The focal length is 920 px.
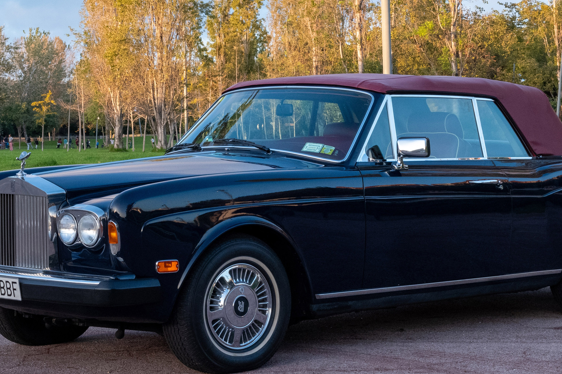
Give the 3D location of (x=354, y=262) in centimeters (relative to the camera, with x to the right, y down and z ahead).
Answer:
(44, 46, 555)

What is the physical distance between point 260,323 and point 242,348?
0.18 metres

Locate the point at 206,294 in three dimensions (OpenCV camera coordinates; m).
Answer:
(-0.40, 0.58, 4.98)

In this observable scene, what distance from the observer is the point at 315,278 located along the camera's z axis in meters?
5.40

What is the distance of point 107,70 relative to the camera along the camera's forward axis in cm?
5792

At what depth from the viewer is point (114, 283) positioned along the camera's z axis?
15.5 feet

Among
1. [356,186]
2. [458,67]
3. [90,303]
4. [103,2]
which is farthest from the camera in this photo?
[103,2]

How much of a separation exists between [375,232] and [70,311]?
1884 mm

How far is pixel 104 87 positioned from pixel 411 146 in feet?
189

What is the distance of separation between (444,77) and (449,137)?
579 mm

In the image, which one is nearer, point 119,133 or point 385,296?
point 385,296

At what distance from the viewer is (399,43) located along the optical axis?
151ft

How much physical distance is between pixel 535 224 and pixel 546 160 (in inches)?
24.8

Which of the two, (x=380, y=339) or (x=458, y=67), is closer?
(x=380, y=339)

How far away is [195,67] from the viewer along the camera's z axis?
48.7 m

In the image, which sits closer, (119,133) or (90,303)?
(90,303)

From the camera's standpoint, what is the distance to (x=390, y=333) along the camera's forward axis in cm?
636

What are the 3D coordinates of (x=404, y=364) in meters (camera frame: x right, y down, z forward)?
(0.73, 1.04, 5.41)

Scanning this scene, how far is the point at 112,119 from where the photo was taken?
238ft

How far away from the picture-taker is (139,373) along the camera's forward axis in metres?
5.28

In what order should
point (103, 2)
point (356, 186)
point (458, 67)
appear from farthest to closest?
point (103, 2), point (458, 67), point (356, 186)

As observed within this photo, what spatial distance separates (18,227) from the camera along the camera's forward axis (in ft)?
17.0

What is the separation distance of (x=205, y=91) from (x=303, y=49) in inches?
333
